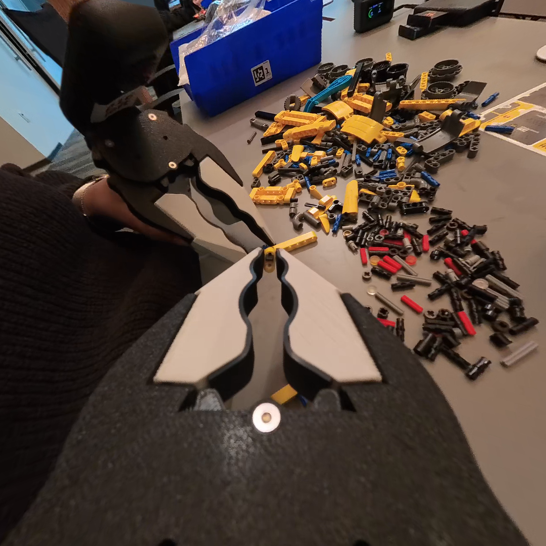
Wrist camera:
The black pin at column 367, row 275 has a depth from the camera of 193 mm.
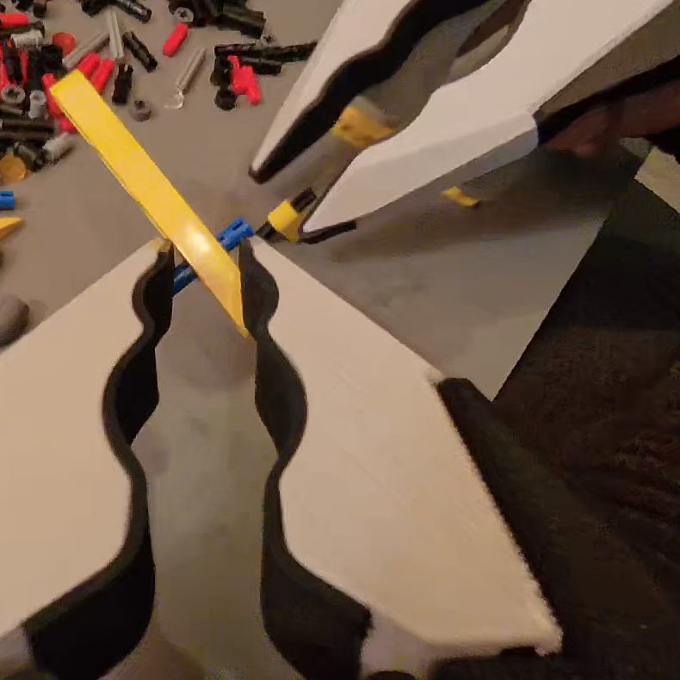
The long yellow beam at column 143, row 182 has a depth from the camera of 144 mm.
